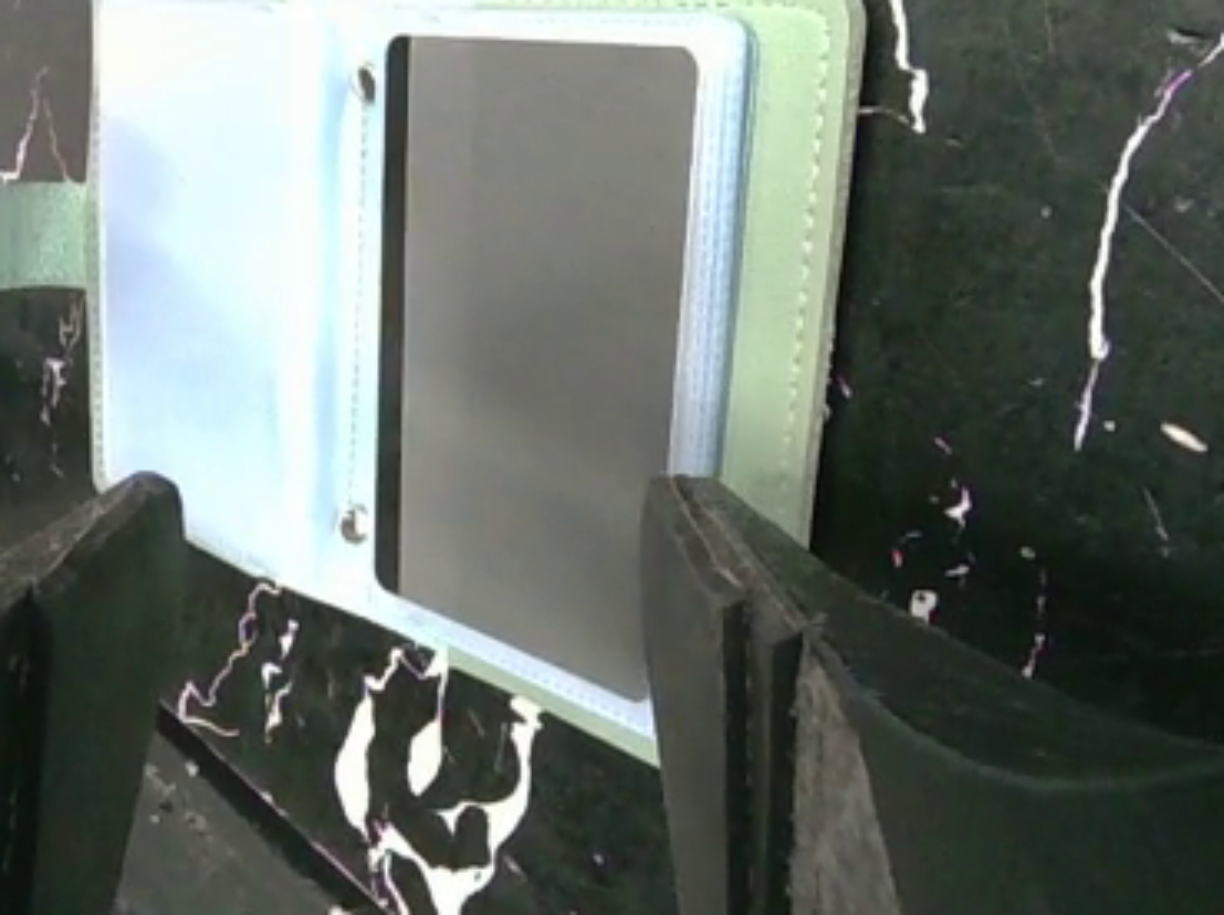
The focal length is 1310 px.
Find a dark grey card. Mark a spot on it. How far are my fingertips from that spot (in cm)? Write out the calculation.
Where the fingertips would meet: at (408, 498), depth ≈ 14.9 cm
Dark grey card: at (539, 157), depth ≈ 17.3 cm
Forward = object depth − fingertip depth = 17.3 − 14.9 = 2.4 cm
Right of the fingertips ≈ 1.6 cm
Down from the fingertips ≈ -4.2 cm
Total distance = √(forward² + right² + down²) = √(2.4² + 1.6² + (-4.2)²) = 5.1 cm
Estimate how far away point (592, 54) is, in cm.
16.5
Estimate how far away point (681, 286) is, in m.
0.161
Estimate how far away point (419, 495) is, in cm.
19.8
